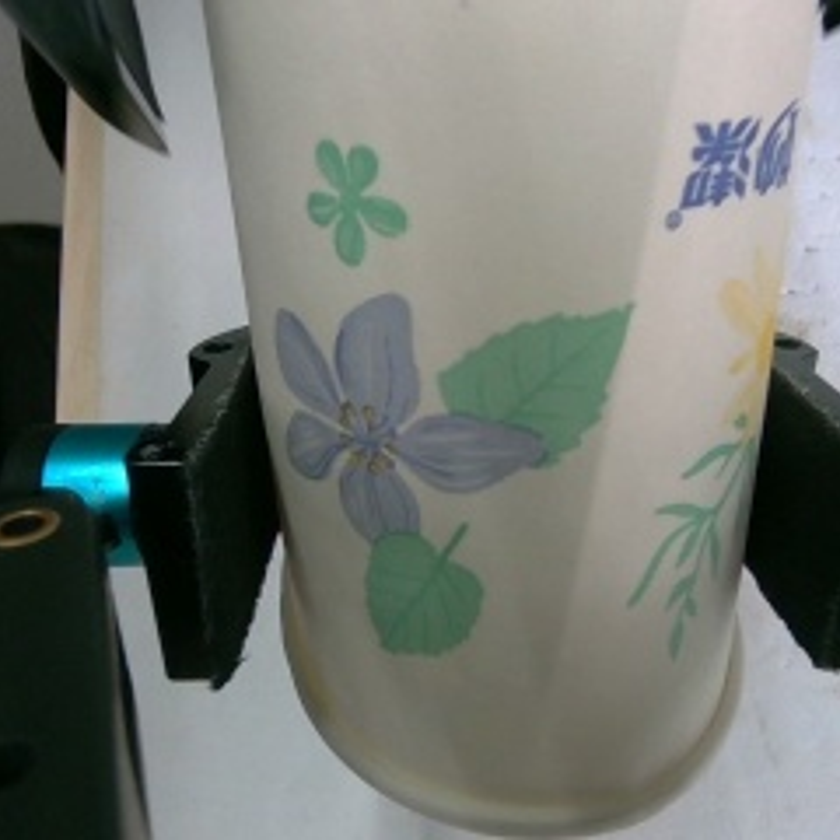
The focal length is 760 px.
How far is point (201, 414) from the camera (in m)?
0.082
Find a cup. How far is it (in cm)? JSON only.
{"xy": [509, 162], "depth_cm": 6.0}
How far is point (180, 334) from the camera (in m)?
0.200
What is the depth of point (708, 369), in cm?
7.1
